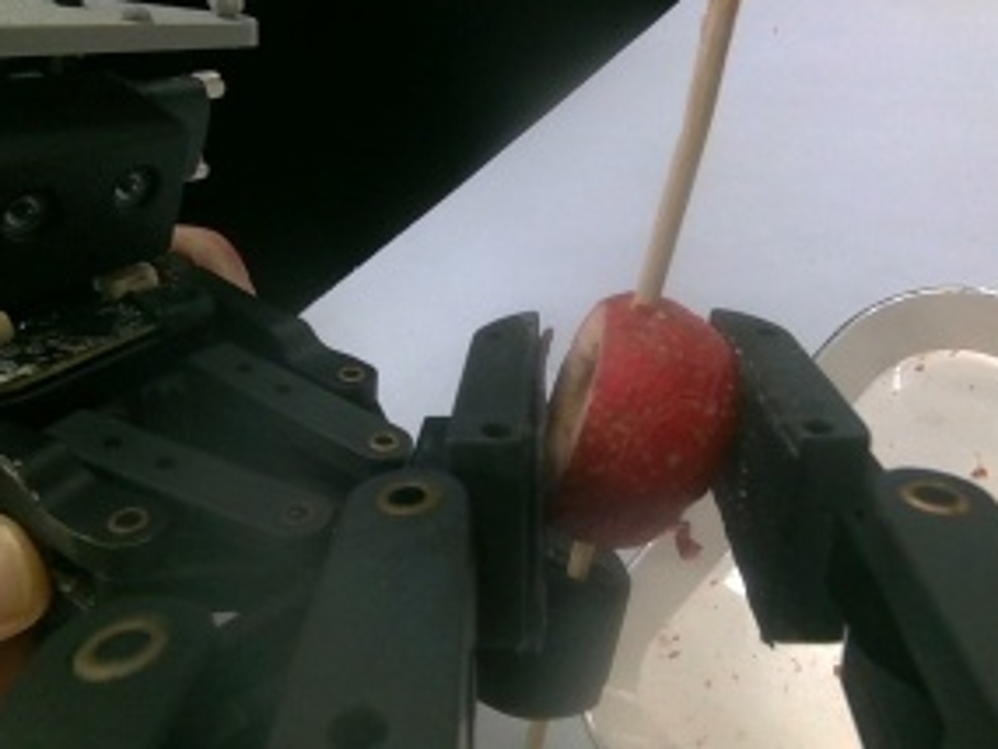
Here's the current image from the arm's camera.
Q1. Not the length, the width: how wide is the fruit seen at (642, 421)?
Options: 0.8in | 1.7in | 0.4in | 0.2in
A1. 0.8in

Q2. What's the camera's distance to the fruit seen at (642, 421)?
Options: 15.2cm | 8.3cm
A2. 8.3cm

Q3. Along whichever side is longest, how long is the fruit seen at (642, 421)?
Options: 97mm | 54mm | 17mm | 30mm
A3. 30mm

